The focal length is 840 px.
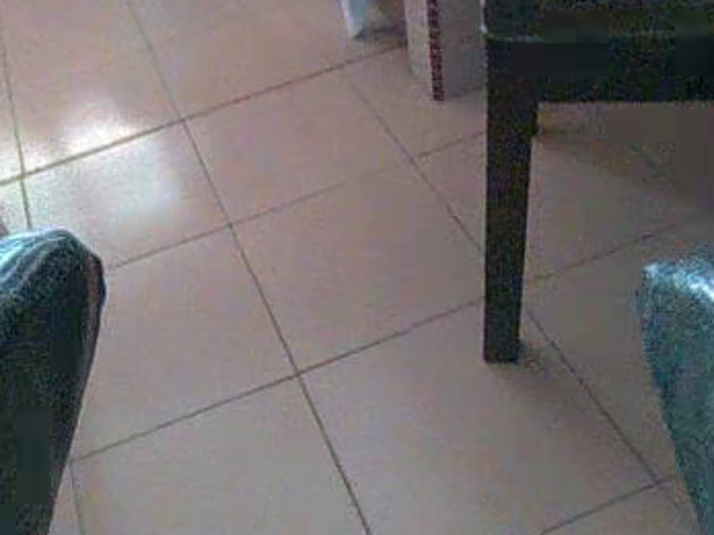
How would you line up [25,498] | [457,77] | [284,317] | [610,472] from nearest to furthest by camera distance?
[25,498] → [610,472] → [284,317] → [457,77]

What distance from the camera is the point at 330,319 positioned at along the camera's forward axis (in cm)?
98.4

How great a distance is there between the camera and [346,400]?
2.995ft

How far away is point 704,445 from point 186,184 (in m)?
1.124

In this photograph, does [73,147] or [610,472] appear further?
[73,147]

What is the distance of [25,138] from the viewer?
1295 millimetres

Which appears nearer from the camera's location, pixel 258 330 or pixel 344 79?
pixel 258 330

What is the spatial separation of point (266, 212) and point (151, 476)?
0.390 m

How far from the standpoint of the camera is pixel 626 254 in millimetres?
996

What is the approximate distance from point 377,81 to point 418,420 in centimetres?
59.0

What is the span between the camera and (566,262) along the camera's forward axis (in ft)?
3.274

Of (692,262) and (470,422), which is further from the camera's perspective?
(470,422)

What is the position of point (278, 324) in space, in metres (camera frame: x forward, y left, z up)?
(0.988, 0.094, -0.066)

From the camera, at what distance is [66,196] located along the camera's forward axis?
3.899 ft

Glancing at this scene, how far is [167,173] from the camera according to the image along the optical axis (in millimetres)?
1194

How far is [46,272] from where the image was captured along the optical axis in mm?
85

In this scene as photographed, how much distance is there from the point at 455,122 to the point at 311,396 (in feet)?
1.556

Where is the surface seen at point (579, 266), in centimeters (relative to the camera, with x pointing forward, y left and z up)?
(99.1, -25.4, 0.2)

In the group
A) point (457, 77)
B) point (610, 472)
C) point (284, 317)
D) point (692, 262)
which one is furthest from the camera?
point (457, 77)

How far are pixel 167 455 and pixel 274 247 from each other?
30.5 centimetres

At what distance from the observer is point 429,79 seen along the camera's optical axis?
121.1 cm

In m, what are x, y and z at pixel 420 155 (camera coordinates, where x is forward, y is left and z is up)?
(1.150, -0.085, 0.155)

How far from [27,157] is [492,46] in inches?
34.86
